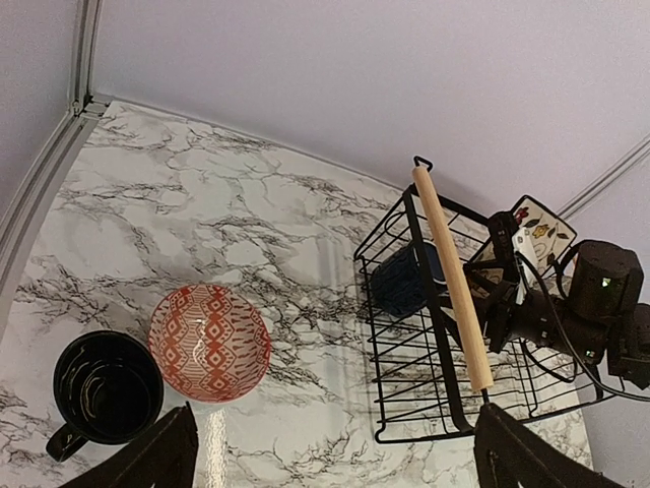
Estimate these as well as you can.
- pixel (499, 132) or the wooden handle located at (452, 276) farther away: pixel (499, 132)
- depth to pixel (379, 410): 40 cm
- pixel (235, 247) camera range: 43 cm
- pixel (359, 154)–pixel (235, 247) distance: 34 cm
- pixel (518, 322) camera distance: 33 cm
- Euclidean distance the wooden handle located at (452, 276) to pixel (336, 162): 42 cm
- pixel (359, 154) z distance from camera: 65 cm
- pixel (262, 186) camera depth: 52 cm
